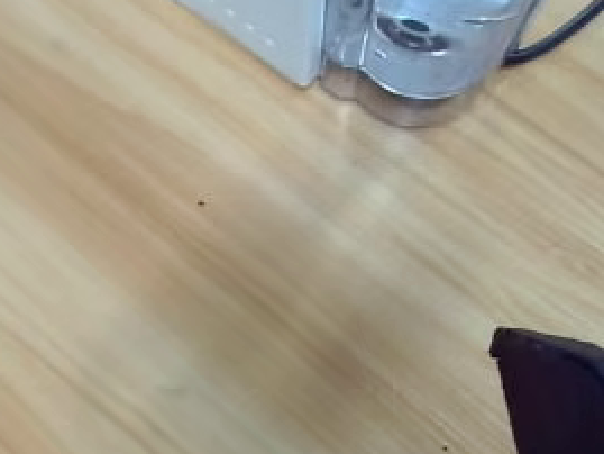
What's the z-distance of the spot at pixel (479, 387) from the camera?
29.9 centimeters

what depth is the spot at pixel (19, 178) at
33.2 centimeters

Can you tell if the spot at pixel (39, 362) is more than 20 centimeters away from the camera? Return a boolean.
true

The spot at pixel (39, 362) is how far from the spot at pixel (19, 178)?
9.4 centimeters

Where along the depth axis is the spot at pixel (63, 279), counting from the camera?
31.3 centimeters

